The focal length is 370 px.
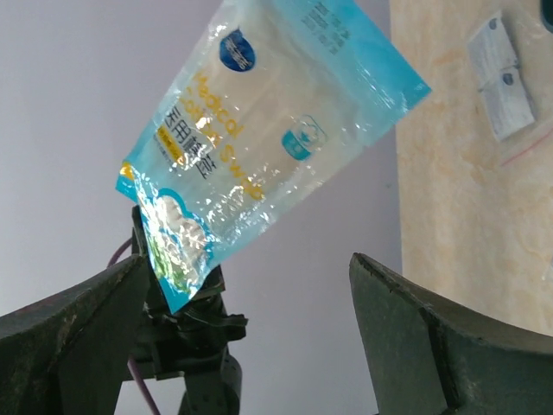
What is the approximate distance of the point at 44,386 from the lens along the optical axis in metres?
0.073

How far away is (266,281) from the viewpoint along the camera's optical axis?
0.663 meters

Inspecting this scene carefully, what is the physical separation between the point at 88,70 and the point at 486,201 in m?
0.582

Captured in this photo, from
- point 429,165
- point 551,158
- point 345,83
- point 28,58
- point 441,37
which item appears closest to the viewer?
point 345,83

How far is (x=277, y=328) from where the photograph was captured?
0.682 meters

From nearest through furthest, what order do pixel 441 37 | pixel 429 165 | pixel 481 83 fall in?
pixel 481 83, pixel 441 37, pixel 429 165

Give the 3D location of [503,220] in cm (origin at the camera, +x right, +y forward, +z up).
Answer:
(20.9, 35.3, -1.2)

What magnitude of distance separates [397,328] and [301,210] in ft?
1.777

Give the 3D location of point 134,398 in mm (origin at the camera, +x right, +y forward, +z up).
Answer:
(-286, 728, -382)

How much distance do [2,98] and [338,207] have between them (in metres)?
0.573

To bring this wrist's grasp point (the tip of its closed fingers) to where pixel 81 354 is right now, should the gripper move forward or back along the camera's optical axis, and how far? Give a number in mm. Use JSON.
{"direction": "back", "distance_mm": 60}

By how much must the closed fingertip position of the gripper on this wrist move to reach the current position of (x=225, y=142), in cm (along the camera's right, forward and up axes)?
(-1.3, 2.9, 5.2)

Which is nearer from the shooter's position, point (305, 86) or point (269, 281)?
point (305, 86)

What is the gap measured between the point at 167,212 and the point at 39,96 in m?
0.523

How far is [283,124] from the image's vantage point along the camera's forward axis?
165 millimetres

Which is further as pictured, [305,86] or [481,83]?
[481,83]

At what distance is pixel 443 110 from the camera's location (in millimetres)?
436

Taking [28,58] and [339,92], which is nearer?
[339,92]

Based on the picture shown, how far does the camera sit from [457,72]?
398 mm

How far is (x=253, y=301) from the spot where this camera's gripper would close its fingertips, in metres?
0.541

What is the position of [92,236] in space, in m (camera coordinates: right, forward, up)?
(-0.314, 0.621, -0.050)

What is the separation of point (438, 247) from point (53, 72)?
2.055 ft

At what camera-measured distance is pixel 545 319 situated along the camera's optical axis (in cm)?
31.4

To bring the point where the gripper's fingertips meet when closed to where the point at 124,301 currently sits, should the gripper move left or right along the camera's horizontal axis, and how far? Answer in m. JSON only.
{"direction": "left", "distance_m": 0.038}

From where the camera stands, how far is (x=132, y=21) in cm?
56.8

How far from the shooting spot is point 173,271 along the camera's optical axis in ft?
0.688

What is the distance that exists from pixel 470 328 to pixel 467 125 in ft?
1.201
